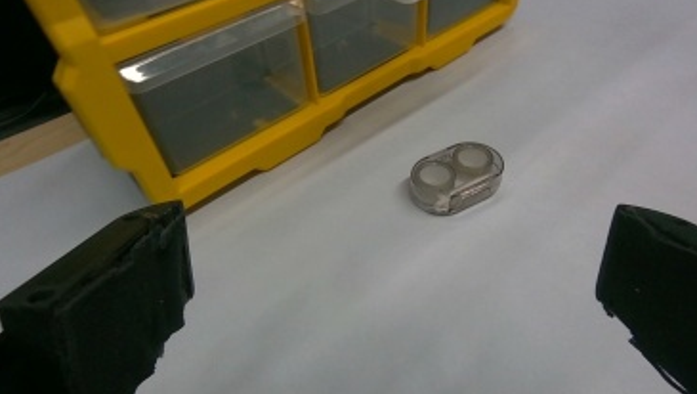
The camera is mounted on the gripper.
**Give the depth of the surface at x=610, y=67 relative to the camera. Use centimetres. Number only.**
36.9

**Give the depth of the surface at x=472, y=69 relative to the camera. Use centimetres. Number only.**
38.2

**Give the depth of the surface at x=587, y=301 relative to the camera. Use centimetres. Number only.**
21.7

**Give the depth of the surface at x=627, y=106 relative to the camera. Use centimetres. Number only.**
33.0

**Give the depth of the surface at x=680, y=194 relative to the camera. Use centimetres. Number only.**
26.2

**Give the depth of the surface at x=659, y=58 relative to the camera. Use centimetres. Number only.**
37.4

